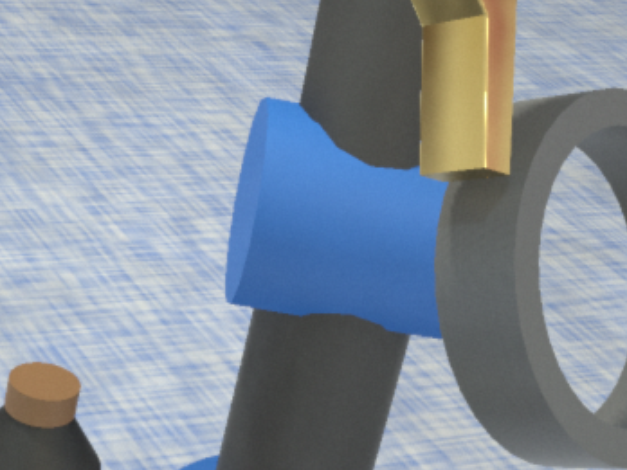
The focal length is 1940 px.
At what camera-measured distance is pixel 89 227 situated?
1221 millimetres

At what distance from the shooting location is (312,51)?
0.822 meters

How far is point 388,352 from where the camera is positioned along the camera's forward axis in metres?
0.845

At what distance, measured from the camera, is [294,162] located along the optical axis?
0.799 m

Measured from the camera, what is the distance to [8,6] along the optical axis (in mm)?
1544

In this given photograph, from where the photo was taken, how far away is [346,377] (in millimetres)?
840

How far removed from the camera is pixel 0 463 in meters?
0.793

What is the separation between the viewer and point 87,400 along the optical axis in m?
1.036

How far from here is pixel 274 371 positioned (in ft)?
2.779
